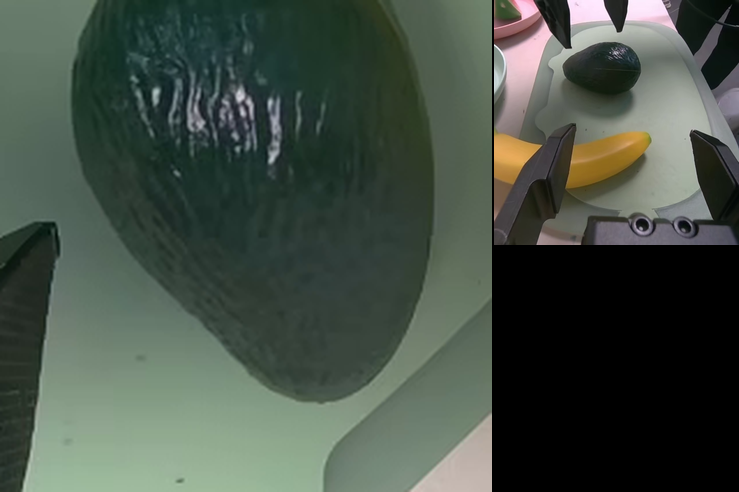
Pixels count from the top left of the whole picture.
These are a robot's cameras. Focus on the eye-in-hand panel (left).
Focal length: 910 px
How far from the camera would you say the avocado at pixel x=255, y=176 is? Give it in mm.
140 mm.
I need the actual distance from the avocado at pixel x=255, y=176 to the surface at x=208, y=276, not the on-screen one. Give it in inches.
0.8 in.
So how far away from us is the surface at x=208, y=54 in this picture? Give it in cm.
13.5 cm.
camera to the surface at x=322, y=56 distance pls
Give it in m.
0.138 m.
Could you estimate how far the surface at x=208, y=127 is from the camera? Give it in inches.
5.4 in.
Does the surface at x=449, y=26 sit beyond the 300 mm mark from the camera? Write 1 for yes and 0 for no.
0
